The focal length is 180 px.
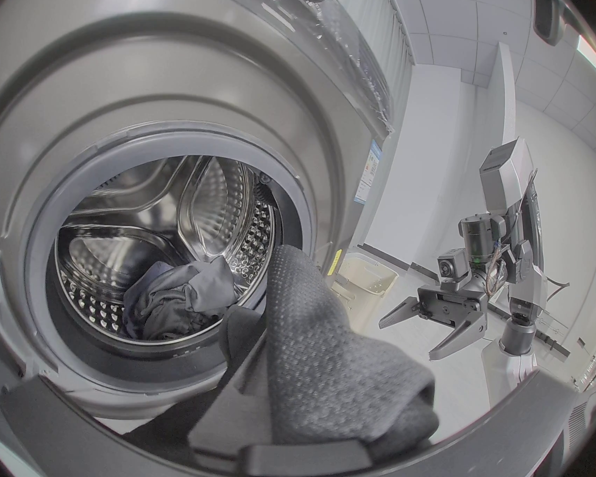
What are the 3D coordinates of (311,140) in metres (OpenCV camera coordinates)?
(0.016, -0.106, 0.180)

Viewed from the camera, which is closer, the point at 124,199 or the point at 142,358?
the point at 142,358

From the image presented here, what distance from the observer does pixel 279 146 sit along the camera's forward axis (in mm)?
158

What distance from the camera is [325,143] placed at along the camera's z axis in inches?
7.73

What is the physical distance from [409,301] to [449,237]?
8.070 ft

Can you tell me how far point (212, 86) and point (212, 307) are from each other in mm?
315

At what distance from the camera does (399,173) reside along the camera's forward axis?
2064 mm

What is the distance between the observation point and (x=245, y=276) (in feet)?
1.154

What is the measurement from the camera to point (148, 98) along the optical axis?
0.225 ft

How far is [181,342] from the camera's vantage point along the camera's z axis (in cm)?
23.5

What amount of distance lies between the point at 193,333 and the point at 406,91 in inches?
115.71

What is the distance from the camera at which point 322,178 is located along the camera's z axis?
0.734ft

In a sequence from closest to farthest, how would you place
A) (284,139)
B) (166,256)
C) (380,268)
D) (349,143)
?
(284,139) < (349,143) < (166,256) < (380,268)

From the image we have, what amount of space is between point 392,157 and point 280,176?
95.09 inches

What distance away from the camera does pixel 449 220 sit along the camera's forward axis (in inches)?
75.14

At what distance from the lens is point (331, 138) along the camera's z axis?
196mm

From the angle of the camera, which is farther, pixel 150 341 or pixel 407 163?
pixel 407 163

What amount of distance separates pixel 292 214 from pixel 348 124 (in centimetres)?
13.9

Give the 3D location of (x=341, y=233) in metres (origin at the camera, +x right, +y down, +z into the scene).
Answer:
(0.078, -0.008, 0.326)

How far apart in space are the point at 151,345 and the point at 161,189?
0.285 meters

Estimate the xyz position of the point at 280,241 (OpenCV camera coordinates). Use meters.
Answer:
(-0.027, 0.005, 0.281)

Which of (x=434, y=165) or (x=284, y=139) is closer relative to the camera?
(x=284, y=139)

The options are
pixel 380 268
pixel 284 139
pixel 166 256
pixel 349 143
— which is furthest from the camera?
pixel 380 268
